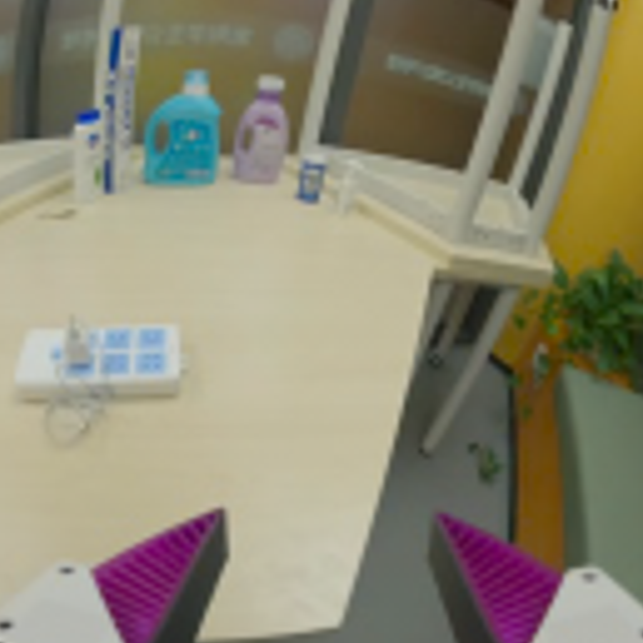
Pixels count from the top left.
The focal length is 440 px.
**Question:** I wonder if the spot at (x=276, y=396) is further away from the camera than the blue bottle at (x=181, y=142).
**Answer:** no

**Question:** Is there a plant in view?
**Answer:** Yes, a leafy green plant is on the right.

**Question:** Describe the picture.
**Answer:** A gripper with two purple ribbed fingers faces a pale table holding a white power strip and, farther back, several bottles and other small items, with a leafy green plant off to the right.

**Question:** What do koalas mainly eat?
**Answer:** Eucalyptus leaves

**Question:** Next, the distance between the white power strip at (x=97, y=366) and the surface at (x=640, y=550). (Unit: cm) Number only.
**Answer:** 111.9

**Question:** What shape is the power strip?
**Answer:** The power strip is rectangular.

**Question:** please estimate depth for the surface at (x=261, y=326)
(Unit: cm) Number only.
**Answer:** 60.1

